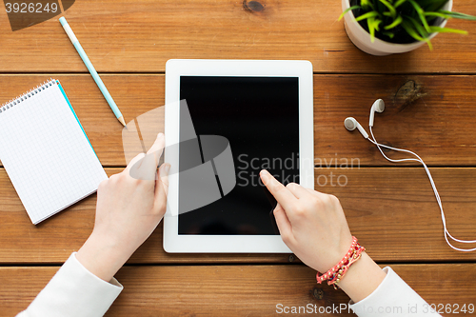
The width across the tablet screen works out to 0.148 m.
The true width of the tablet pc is 0.187 m.
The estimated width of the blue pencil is 0.008 m.
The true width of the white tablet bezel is 0.190 m.
